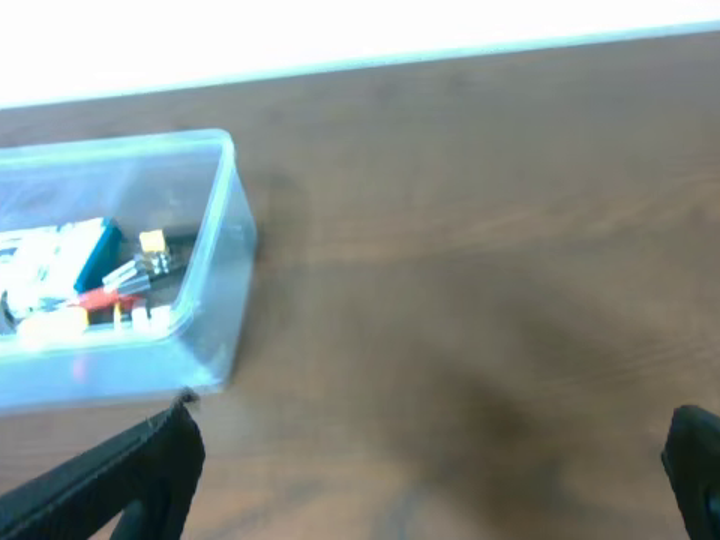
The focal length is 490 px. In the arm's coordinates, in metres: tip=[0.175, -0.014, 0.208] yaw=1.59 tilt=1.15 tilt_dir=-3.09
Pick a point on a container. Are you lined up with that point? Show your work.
Container: at (152, 182)
Going straight down, the gripper lands: below the image
Offset right in the image ≈ -0.246 m
Offset up in the image ≈ 0.285 m
Image right, in the arm's axes = (cos(yaw), sin(yaw)) = (cos(1.59), sin(1.59)) = (-0.019, 1.000)
Image up, in the arm's axes = (-sin(yaw), cos(yaw)) = (-1.000, -0.019)
Move = offset right × image right + offset up × image up = -0.246 × (-0.019, 1.000) + 0.285 × (-1.000, -0.019) = (-0.280, -0.251) m
Goal = tip + move = (0.175, -0.014) + (-0.280, -0.251) = (-0.105, -0.265) m
Length of the move = √((-0.280)² + (-0.251)²) = 0.376 m
Lined up (within 0.02 m)? 0.376 ≥ 0.02, so no
